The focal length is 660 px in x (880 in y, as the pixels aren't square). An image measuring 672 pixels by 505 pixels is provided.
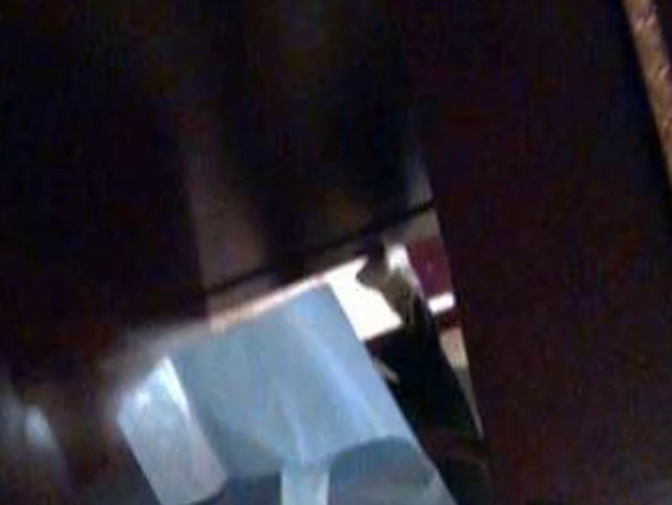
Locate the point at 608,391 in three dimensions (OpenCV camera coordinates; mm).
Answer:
(148, 57, 350)

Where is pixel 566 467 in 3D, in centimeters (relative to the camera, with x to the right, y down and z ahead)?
(12.5, 8.8, 34.8)

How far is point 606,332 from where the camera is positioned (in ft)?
1.167

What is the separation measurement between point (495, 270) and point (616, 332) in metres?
0.070

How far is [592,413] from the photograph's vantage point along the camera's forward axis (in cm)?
35.0

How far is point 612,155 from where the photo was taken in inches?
14.55

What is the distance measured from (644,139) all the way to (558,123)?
0.047 meters

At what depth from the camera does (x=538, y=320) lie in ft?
1.203

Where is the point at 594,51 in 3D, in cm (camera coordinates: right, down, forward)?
(15.0, -8.7, 38.1)

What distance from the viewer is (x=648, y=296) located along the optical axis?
352 millimetres

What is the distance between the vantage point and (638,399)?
34.5cm

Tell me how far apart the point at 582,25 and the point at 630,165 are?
6.9cm

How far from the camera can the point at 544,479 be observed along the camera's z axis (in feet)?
1.146

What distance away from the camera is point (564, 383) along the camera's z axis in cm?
35.7

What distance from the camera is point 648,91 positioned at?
36.2 cm
